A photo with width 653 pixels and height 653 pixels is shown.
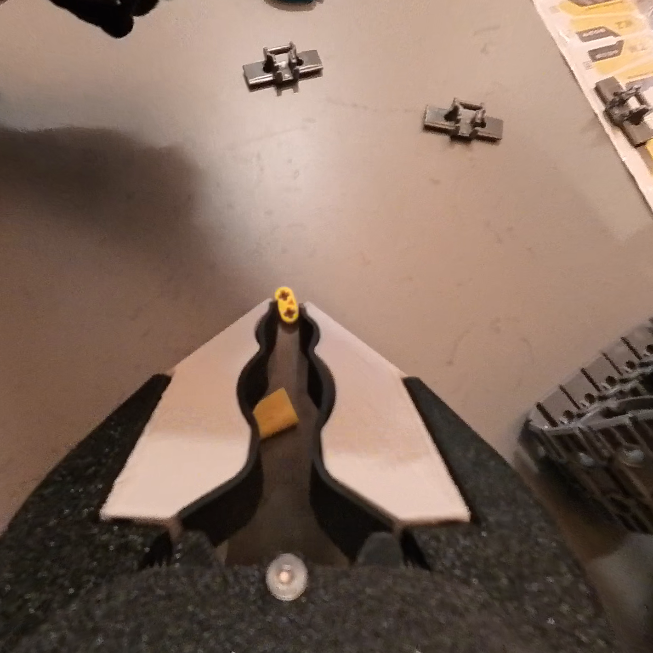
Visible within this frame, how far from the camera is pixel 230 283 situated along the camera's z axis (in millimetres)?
156

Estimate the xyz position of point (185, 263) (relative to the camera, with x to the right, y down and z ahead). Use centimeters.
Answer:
(-6.1, -2.7, 15.6)

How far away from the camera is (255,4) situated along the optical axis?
0.645 ft

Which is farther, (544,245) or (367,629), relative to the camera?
(544,245)

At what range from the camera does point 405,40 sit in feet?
0.660

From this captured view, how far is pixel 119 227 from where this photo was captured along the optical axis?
0.514 feet

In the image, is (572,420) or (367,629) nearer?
(367,629)

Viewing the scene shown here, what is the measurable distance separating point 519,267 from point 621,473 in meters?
0.091

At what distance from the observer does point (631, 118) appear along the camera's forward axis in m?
0.198

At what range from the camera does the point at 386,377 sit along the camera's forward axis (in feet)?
0.317

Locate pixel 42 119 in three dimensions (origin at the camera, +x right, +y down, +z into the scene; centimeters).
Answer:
(-13.3, -9.6, 16.5)

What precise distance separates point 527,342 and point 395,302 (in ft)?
0.190

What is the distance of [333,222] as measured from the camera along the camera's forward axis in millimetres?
170

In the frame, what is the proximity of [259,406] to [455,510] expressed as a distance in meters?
0.088

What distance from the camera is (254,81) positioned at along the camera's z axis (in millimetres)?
180

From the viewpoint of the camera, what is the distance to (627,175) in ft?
0.639

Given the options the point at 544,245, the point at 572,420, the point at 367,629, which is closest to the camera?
the point at 367,629

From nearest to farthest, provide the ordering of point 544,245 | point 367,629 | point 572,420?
point 367,629 → point 572,420 → point 544,245

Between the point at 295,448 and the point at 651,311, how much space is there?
167 mm

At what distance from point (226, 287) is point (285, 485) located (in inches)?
3.29

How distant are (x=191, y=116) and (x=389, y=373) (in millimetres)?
158

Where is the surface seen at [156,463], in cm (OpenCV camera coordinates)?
(-3.4, 2.7, 6.9)
